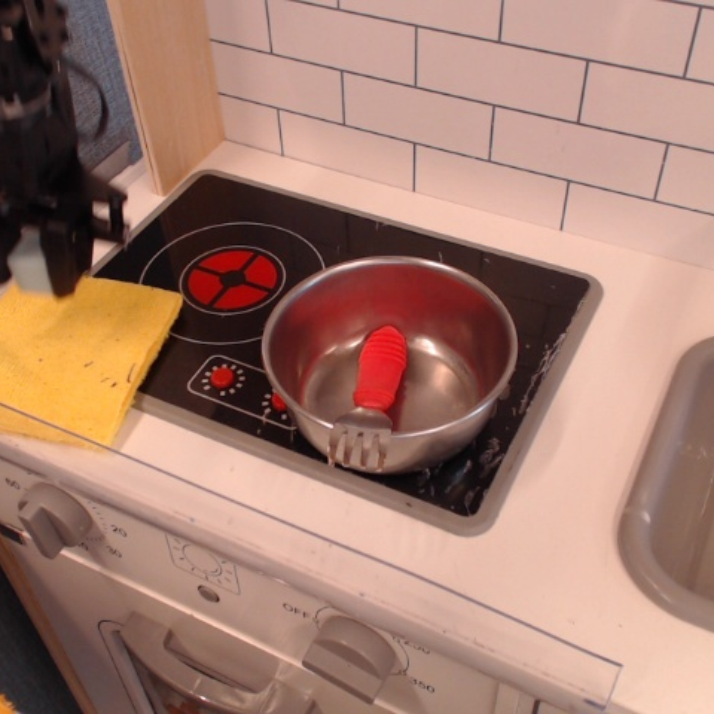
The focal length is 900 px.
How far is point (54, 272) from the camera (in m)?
0.448
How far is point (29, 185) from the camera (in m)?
0.414
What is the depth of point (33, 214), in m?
0.435
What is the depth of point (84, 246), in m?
0.447
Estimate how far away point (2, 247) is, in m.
0.459
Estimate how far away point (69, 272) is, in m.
0.446
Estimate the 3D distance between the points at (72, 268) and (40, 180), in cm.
4.6
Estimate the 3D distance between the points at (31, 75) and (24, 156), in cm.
3.6
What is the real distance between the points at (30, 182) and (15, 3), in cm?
7.7
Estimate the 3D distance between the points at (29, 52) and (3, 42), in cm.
1.7
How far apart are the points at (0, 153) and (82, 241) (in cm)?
5.7
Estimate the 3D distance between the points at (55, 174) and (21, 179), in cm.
2.0
